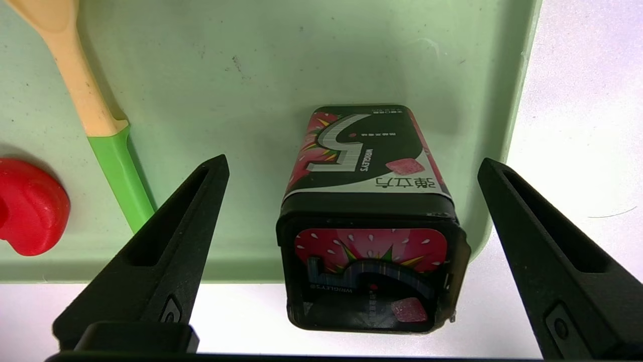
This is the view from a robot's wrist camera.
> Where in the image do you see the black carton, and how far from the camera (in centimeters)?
column 368, row 221, 7.0 cm
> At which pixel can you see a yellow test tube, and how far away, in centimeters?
Yellow test tube not found
